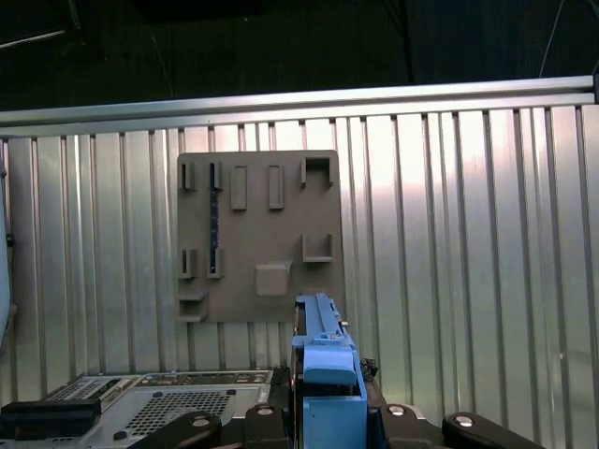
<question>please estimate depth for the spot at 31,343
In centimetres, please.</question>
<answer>48.0 cm</answer>
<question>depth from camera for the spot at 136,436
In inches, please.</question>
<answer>12.5 in</answer>
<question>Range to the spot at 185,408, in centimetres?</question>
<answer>36.6 cm</answer>
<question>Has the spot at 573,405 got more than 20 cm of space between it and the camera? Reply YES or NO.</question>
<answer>YES</answer>
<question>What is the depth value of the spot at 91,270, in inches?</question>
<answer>18.9 in</answer>
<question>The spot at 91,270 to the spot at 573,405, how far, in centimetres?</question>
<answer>64.6 cm</answer>
